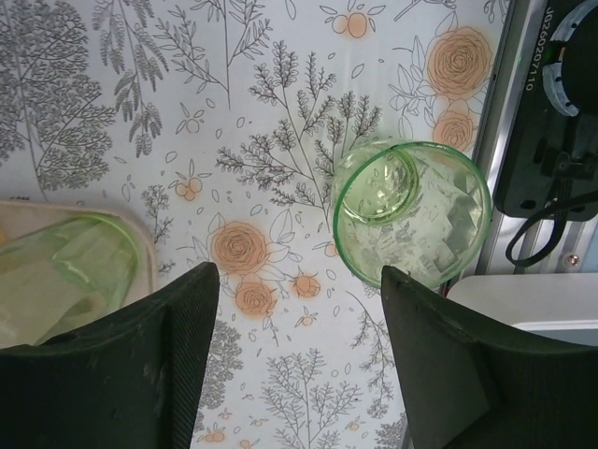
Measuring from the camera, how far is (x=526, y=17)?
211mm

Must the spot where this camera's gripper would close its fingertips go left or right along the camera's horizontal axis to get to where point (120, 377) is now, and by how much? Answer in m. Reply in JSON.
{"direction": "left", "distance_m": 0.035}

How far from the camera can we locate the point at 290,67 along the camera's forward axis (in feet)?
0.703

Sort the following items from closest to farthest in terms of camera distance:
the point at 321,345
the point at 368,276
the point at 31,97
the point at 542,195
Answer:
the point at 368,276 → the point at 31,97 → the point at 542,195 → the point at 321,345

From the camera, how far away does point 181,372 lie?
103mm

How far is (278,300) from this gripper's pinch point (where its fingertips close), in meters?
0.125

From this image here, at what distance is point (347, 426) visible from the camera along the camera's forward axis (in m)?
0.316

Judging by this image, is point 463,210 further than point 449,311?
Yes

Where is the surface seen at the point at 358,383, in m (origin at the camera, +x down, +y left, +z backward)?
(0.130, -0.052, -0.299)

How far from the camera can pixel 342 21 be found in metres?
0.207

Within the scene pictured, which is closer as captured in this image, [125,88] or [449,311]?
[449,311]

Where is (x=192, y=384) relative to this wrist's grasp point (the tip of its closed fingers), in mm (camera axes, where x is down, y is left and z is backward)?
(31, 33, 36)

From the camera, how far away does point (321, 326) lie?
278mm

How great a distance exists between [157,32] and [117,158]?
7.9cm

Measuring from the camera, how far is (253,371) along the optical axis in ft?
0.952

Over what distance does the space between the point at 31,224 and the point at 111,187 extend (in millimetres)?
59

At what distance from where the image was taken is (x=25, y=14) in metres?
0.199

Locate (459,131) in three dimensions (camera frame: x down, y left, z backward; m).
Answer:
(-0.060, -0.104, -0.231)

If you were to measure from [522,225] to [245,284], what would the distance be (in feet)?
0.636

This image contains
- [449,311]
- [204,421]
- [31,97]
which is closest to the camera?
[449,311]

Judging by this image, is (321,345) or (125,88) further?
(321,345)

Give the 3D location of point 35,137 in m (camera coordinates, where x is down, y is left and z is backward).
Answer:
(-0.054, 0.159, -0.221)

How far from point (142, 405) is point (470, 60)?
0.784 feet

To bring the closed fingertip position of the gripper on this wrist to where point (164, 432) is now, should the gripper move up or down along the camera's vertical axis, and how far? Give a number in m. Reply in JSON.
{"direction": "down", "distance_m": 0.033}

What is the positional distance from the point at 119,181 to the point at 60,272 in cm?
8.3

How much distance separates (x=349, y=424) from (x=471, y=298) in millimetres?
159

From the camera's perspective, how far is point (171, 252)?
25.2 centimetres
